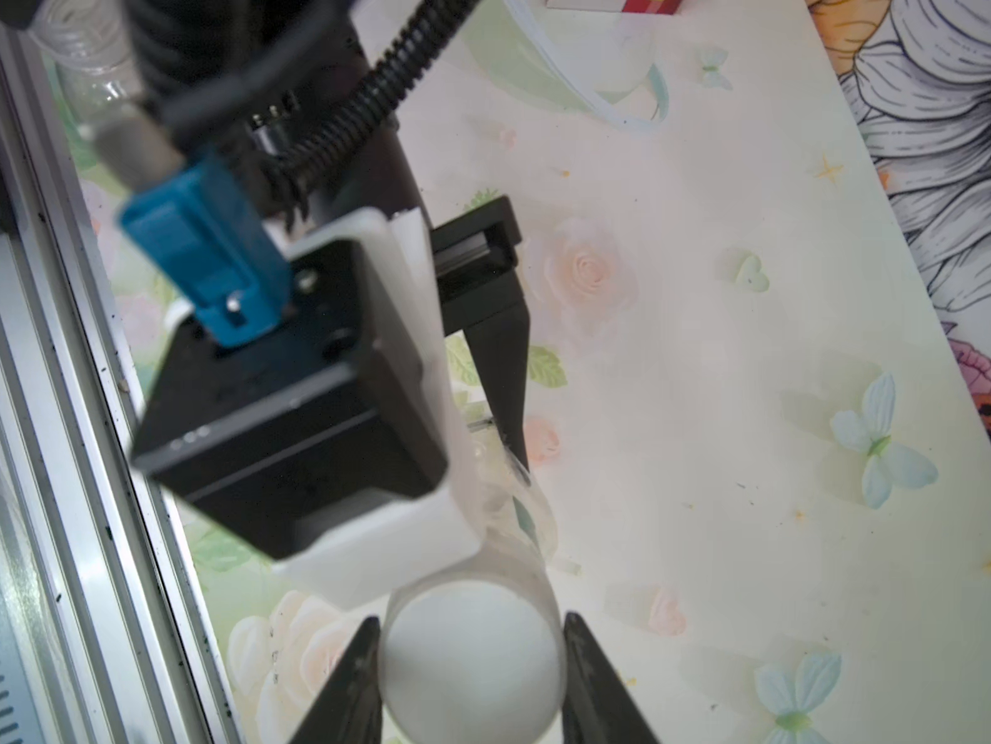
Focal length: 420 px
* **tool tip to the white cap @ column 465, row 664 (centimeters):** 1.4
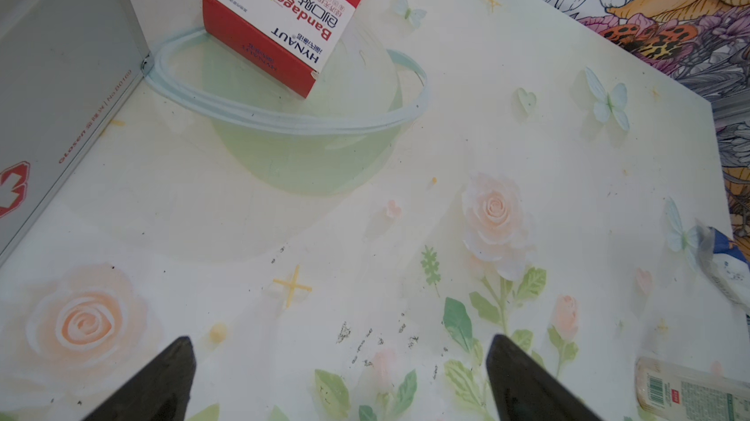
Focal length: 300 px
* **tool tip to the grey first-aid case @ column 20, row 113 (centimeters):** 18.6
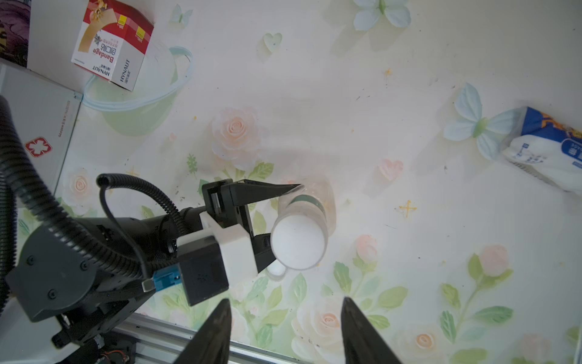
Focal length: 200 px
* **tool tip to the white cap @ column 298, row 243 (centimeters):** 4.6
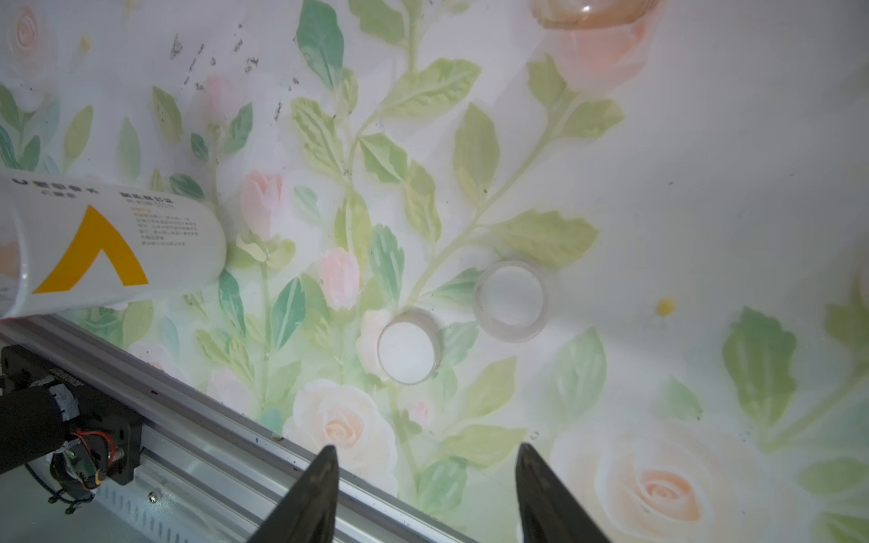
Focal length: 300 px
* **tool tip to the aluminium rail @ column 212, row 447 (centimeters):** 26.7
